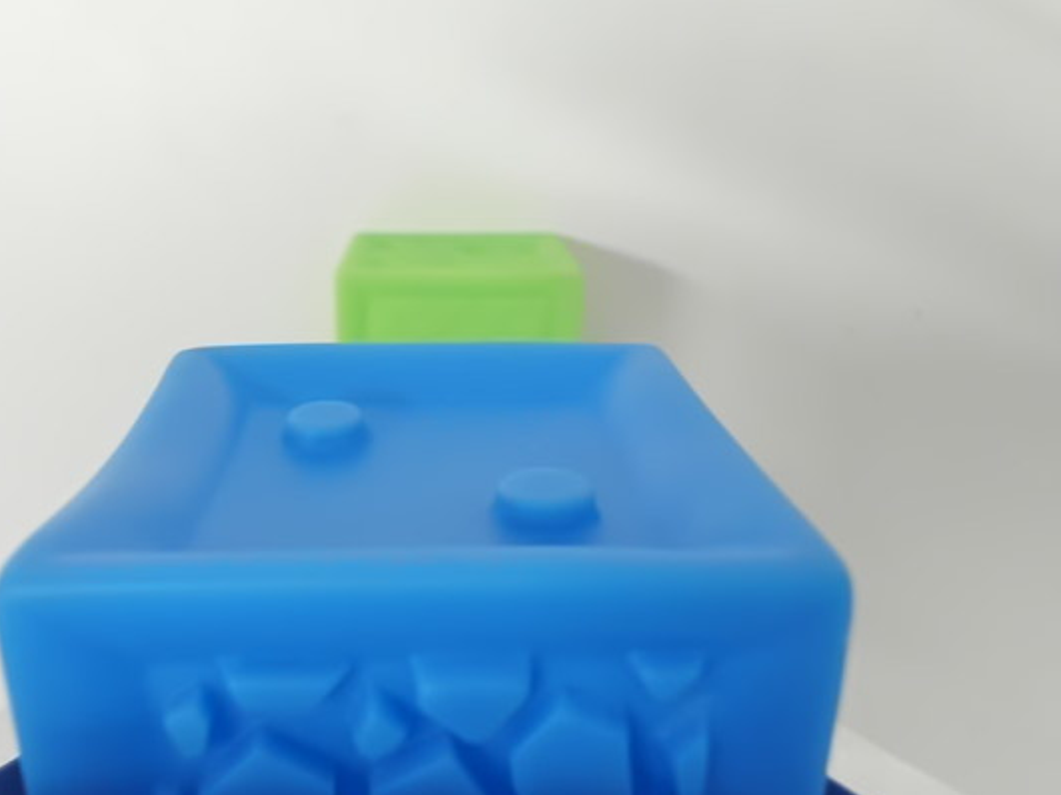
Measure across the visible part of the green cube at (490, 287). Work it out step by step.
Real size ≈ 5.2 cm
Endpoints: (338, 287), (582, 287)
Size in pixels = 582 − 338 = 244 px
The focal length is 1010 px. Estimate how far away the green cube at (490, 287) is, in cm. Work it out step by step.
Depth = focal length × real size / size in pixels = 1010 × 5.2 / 244 = 21.5 cm
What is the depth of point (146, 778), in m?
0.07
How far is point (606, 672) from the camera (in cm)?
7.0
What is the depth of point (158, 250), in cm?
26.6
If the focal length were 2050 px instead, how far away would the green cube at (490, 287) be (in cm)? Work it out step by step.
Depth = focal length × real size / size in pixels = 2050 × 5.2 / 244 = 43.7 cm
